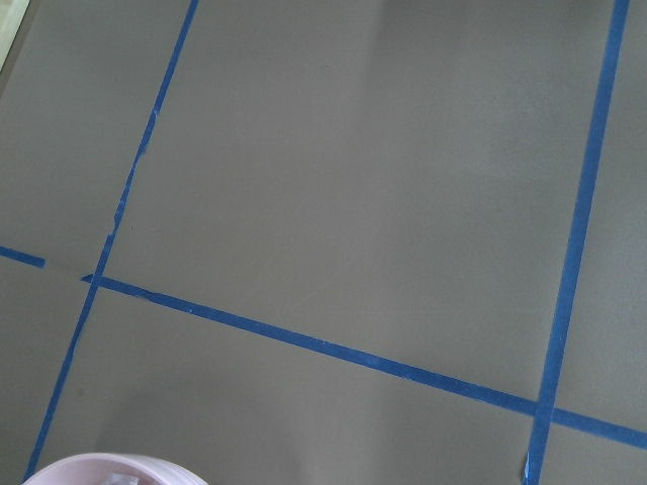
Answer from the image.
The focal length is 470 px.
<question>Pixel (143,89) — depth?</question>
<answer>around 49.0cm</answer>
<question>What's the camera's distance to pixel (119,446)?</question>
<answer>around 40.3cm</answer>
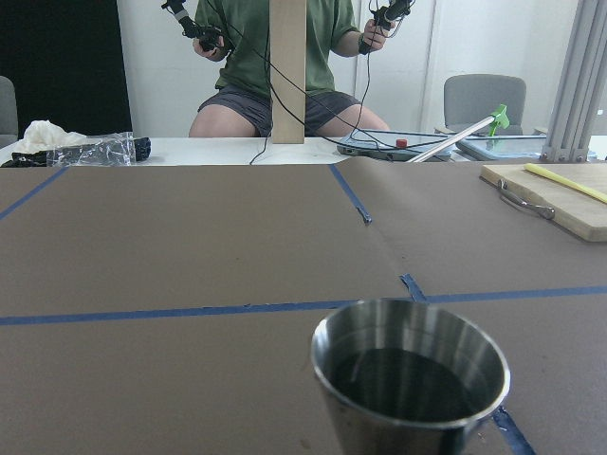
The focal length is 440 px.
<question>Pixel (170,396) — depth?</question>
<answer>around 24.9cm</answer>
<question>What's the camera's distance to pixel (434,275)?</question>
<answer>around 38.3cm</answer>
